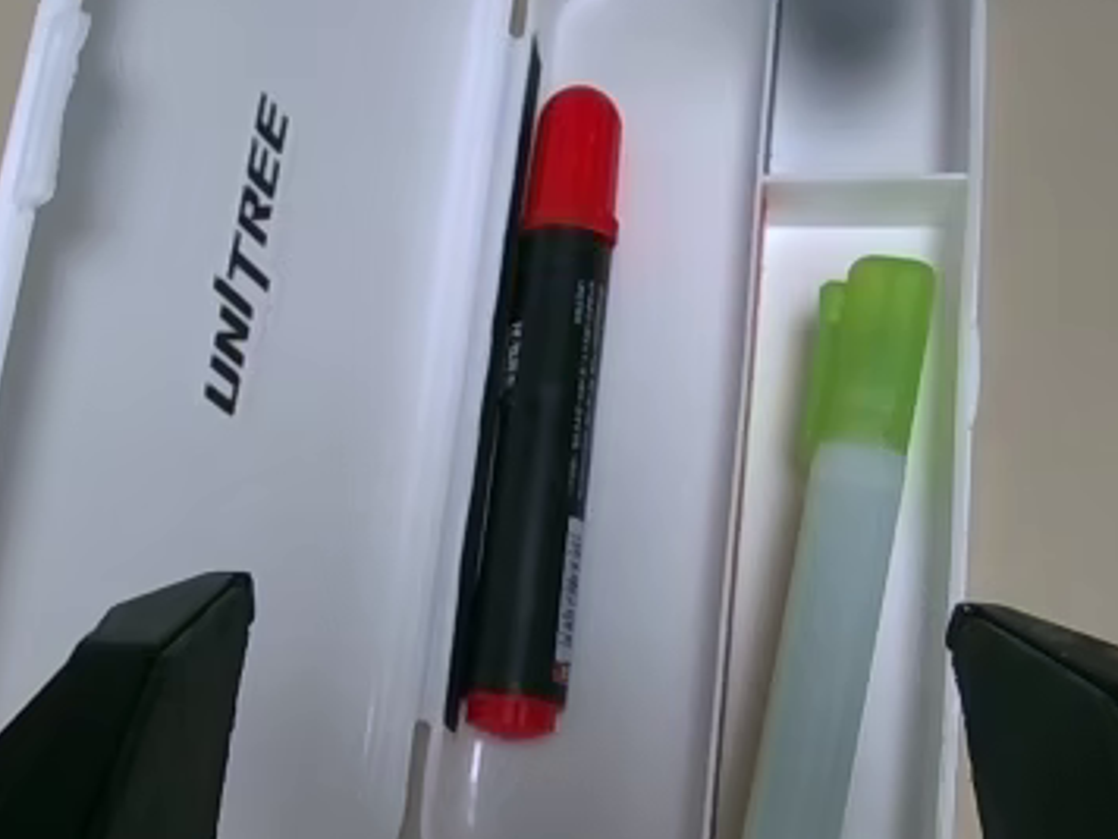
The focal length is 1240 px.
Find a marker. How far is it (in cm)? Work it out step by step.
Location: (541, 425)
Edge pixels: (510, 736), (580, 89)
Apparent size = √((580 - 510)² + (736 - 89)²) = 651 px
Physical size ≈ 12.3 cm
Distance = focal length × physical size / apparent size = 1240 × 12.3 / 651 = 23.4 cm
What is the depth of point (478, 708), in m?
0.210
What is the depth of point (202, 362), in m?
0.187
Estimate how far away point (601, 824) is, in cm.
21.2
